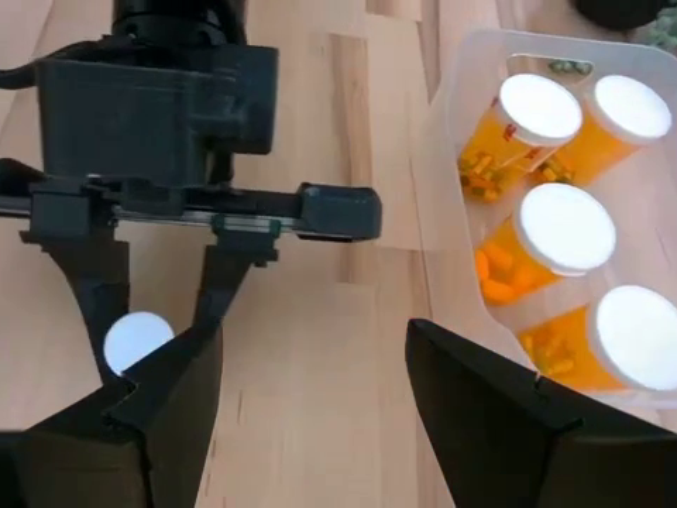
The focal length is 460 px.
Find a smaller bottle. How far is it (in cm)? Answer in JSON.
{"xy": [529, 122], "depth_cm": 23.3}
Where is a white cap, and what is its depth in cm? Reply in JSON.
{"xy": [642, 340], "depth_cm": 19.0}
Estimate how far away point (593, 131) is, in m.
0.255
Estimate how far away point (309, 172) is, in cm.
29.0
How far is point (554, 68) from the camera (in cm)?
26.4
